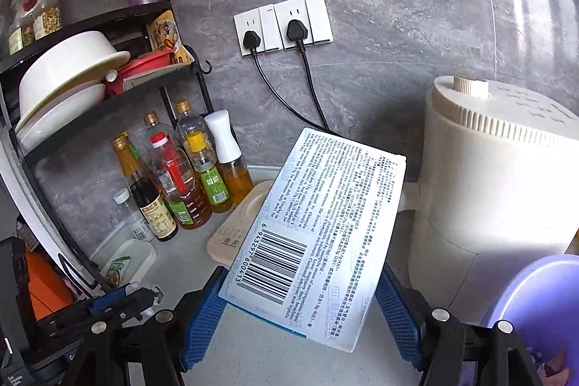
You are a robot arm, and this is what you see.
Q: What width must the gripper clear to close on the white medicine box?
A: A gripper closing on the white medicine box needs an opening of about 6.5 centimeters.
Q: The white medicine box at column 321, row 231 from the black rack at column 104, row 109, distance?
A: A string stretched from the white medicine box to the black rack would measure 38.6 centimeters.
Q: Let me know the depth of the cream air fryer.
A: The distance from the camera to the cream air fryer is 13.8 centimeters.
